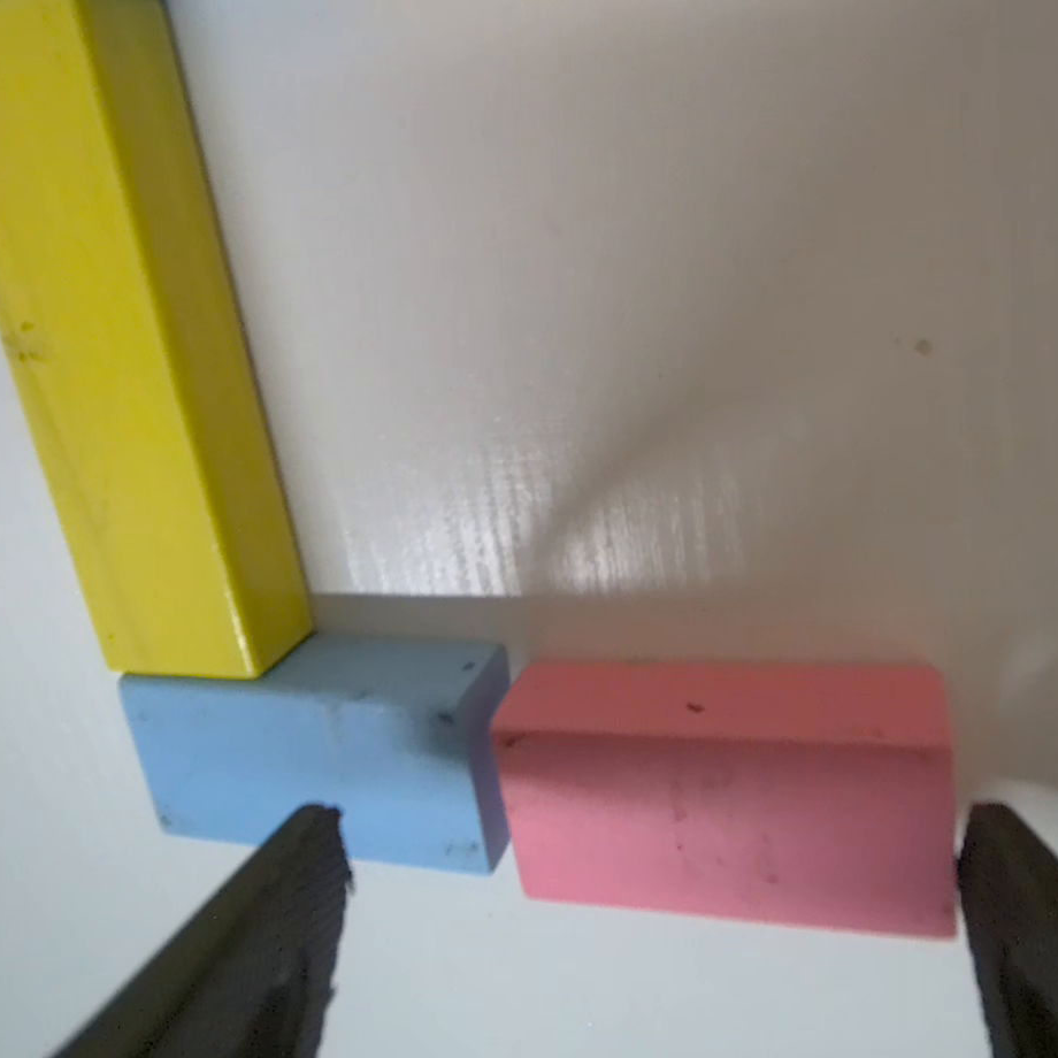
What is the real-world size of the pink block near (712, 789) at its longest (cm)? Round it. 6
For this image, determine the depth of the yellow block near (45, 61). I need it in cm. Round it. 10
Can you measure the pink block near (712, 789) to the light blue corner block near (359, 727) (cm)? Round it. 5
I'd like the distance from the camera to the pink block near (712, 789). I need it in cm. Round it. 10
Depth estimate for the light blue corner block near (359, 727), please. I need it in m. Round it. 0.11
